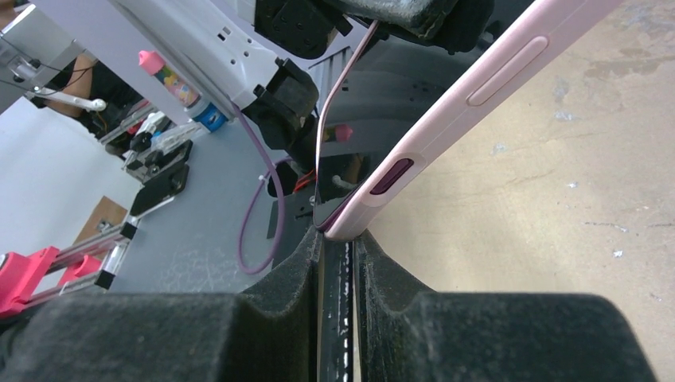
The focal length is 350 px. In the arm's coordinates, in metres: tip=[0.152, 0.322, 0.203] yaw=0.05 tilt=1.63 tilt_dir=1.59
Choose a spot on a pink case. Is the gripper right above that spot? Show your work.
Pink case: at (552, 24)
Going straight down, the gripper lands at: (466, 356)
Gap right in the image ≈ 0.083 m
Gap up in the image ≈ -0.028 m (as if seen from straight overhead; perspective puts the point's pixel above the landing spot)
Image right, in the arm's axes = (cos(yaw), sin(yaw)) = (cos(0.05), sin(0.05)) = (0.999, 0.050)
Image up, in the arm's axes = (-sin(yaw), cos(yaw)) = (-0.050, 0.999)
Move = gap right · image right + gap up · image up = 0.083 · (0.999, 0.050) + (-0.028) · (-0.050, 0.999) = (0.084, -0.024) m
Goal = tip + move = (0.152, 0.322) + (0.084, -0.024) = (0.236, 0.298) m
Distance to move = √(0.084² + (-0.024)²) = 0.087 m
Lined up (within 0.02 m)? 0.087 ≥ 0.02, so no
